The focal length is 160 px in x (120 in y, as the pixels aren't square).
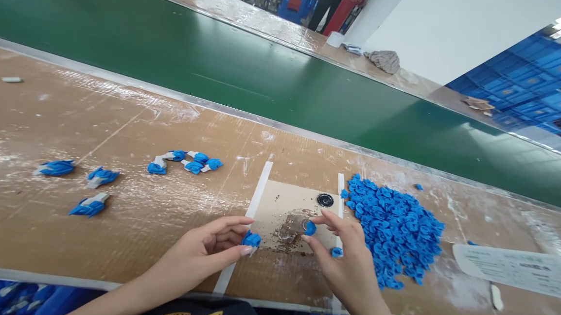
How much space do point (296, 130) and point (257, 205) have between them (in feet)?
0.86

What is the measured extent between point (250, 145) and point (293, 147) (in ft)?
0.34

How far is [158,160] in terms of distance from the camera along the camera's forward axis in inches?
9.78

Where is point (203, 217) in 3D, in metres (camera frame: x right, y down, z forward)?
(-0.123, 0.126, 0.242)

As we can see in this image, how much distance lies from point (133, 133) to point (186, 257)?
286 mm

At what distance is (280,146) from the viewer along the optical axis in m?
0.36

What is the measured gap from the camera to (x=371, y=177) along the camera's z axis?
16.06 inches

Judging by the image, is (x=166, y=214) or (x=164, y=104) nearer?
(x=166, y=214)

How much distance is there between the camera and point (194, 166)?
0.26 m

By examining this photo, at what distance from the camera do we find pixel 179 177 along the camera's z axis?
0.26 metres

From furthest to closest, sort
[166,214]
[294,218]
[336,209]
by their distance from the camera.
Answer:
[336,209] → [294,218] → [166,214]

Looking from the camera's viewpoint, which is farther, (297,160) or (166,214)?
(297,160)

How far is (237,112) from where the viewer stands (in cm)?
38.3

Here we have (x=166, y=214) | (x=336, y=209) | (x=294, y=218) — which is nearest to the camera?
(x=166, y=214)

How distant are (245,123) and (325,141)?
0.22 meters

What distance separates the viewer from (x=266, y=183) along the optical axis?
30.3 centimetres

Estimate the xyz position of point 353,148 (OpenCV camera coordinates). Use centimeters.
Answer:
(20.5, -3.5, 44.6)

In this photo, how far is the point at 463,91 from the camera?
133.6cm

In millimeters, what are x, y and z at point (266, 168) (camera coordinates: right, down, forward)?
(-29, 30, 323)

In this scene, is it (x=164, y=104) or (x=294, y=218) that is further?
(x=164, y=104)

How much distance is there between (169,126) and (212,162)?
0.14m

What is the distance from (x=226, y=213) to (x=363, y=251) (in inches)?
8.06

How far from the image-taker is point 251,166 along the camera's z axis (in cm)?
31.6
